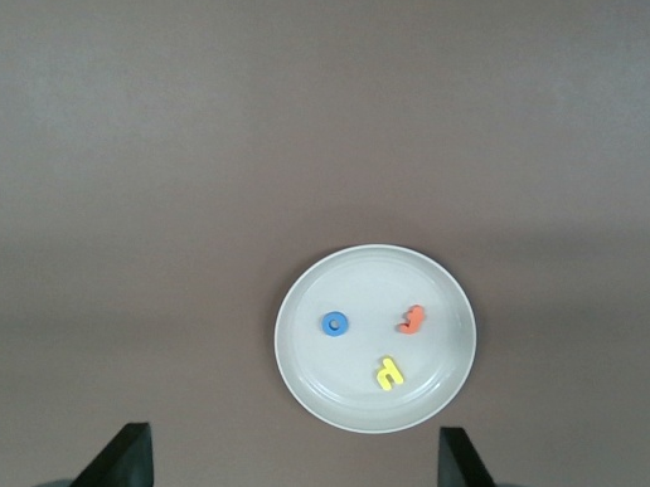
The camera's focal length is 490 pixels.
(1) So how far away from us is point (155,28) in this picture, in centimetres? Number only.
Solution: 44.9
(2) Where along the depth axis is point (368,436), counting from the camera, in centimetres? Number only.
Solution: 51.9
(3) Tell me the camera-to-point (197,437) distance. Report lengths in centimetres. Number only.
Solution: 52.6
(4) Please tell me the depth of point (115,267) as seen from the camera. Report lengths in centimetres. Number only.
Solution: 49.3
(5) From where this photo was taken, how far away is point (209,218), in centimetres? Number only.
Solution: 48.0
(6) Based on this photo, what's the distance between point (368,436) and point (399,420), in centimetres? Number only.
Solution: 4.3
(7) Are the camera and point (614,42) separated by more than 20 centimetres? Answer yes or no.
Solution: yes
